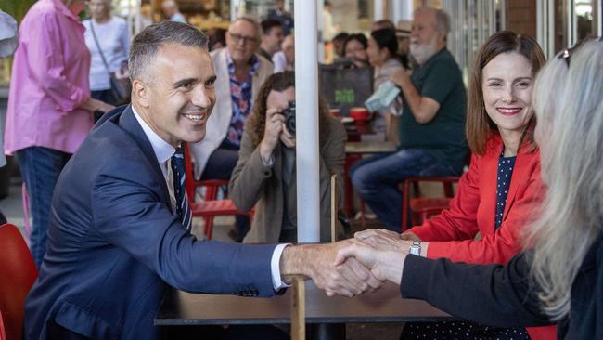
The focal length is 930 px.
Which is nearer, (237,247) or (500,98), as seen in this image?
(237,247)

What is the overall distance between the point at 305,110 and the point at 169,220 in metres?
0.92

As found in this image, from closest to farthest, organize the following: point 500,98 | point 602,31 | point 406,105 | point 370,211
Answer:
point 500,98 → point 602,31 → point 406,105 → point 370,211

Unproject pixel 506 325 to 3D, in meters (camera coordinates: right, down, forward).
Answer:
(0.50, 0.38, 2.25)

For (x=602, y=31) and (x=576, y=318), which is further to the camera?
(x=602, y=31)

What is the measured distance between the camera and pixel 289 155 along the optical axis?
14.0ft

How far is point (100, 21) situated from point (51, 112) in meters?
3.39

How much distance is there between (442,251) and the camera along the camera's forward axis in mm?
2840

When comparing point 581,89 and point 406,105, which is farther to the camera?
point 406,105

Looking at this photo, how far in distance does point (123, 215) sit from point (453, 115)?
3.84 meters

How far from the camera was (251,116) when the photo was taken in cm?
455

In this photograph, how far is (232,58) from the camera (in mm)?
6441

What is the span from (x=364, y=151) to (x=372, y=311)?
352cm

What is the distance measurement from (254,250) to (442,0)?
1201cm

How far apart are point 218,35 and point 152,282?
7.50 metres

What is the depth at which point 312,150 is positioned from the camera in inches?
128

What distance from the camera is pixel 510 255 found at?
9.15 ft

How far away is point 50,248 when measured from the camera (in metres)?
2.73

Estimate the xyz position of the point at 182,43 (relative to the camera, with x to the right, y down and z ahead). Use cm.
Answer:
(-36, -38, 278)

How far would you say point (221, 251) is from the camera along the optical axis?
2457 millimetres

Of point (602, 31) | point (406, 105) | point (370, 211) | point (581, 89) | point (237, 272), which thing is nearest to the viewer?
point (581, 89)

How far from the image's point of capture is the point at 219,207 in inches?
219

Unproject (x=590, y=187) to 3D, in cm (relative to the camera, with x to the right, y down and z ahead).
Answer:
(61, 4, 195)
